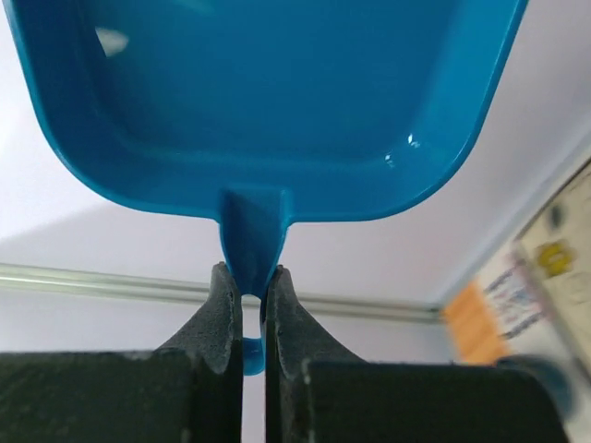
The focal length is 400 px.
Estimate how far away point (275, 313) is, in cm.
9.6
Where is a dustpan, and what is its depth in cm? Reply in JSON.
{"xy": [259, 101], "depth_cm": 12.3}
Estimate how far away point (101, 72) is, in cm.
11.5
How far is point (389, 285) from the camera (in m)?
0.76
